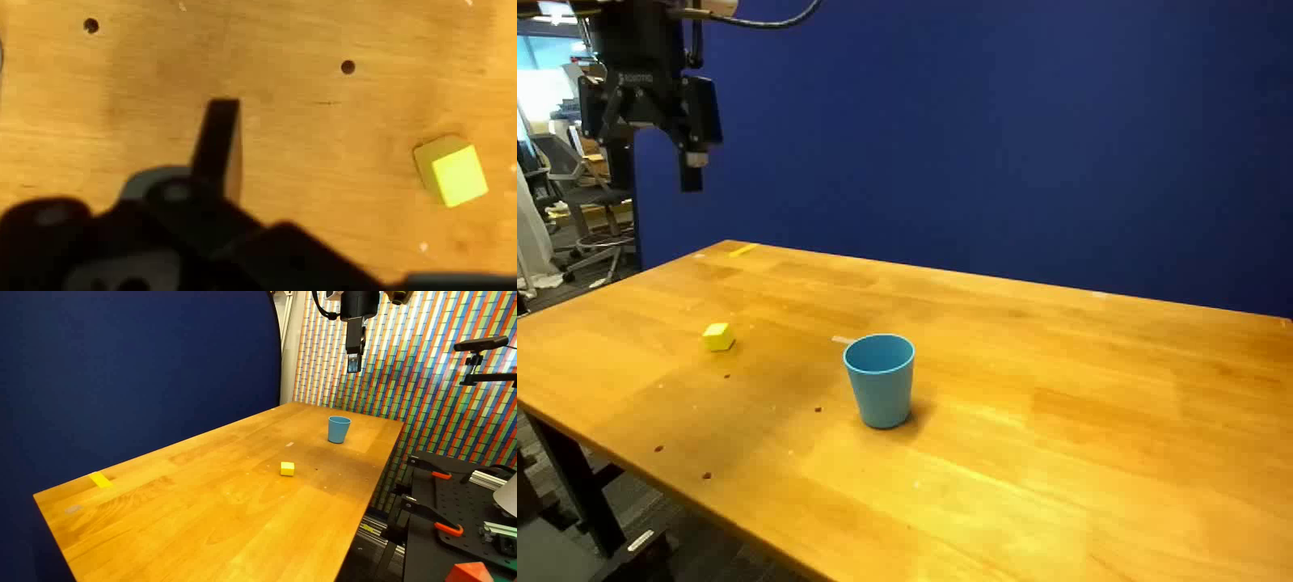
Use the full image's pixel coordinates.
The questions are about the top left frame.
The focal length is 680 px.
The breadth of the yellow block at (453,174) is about 3.9 centimeters.
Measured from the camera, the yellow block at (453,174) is 43.0 centimeters away.
